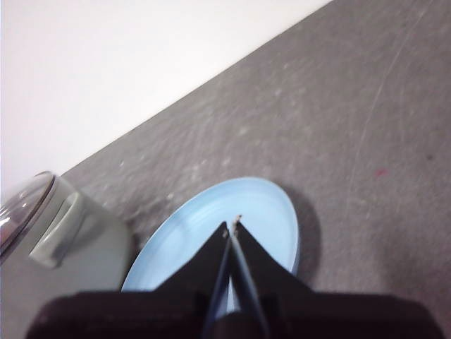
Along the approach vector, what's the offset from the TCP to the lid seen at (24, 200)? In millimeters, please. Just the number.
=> 262
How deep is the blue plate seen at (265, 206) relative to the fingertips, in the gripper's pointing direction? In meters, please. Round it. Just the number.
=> 0.16
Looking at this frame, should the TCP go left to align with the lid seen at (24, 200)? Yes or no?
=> Yes
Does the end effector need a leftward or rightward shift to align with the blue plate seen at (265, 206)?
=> right
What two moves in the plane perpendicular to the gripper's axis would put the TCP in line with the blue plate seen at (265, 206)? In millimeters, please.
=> 34 right, 76 down
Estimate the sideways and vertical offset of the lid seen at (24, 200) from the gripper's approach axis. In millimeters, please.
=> 272 left, 119 down
